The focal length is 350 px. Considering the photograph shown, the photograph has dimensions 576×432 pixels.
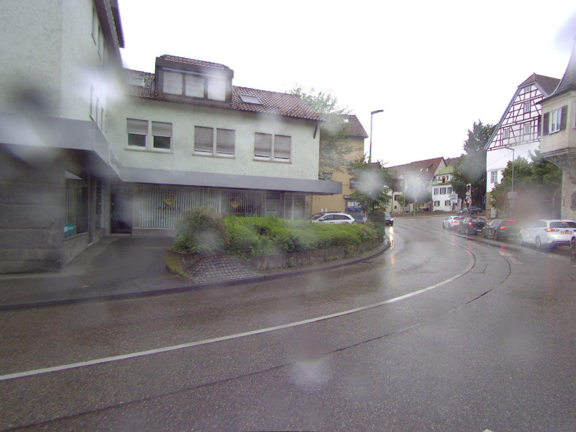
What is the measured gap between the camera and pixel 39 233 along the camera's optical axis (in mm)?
8521

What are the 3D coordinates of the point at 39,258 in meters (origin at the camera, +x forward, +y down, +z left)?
(8.48, 0.98, 6.00)

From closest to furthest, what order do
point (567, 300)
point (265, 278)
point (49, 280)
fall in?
point (567, 300) → point (49, 280) → point (265, 278)

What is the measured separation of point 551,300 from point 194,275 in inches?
295

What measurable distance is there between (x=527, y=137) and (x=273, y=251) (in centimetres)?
5166

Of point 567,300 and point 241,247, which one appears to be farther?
point 241,247

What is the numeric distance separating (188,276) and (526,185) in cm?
3693

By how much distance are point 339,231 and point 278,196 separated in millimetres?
7814

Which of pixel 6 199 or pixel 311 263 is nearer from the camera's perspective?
pixel 6 199

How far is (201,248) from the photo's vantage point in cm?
948

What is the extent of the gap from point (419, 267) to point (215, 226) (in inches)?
246

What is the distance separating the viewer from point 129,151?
57.2 feet

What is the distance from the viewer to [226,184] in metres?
18.3

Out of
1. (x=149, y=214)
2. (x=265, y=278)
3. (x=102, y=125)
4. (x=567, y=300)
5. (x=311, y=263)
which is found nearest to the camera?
(x=567, y=300)

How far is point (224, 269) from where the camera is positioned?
9.27m

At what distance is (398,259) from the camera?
13.1 m

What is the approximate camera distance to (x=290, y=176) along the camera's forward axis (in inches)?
770

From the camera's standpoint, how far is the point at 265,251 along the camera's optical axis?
10.6 metres

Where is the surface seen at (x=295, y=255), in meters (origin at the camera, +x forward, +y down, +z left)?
(11.37, 1.21, -0.22)

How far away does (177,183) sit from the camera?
18.3 metres

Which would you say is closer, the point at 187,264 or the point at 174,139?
the point at 187,264

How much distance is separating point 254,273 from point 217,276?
3.83ft

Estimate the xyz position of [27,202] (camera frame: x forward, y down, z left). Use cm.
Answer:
(840, -31, 622)
